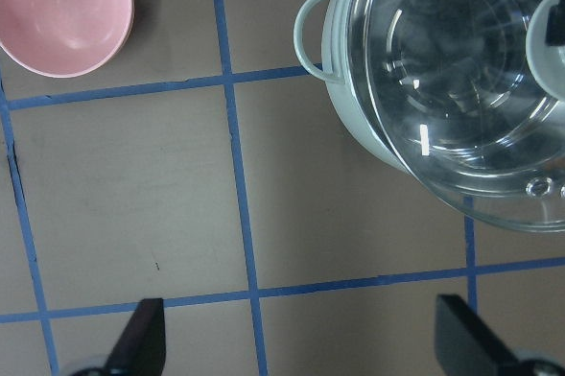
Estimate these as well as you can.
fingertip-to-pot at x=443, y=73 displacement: 0.158 m right, 0.099 m up and 0.266 m forward
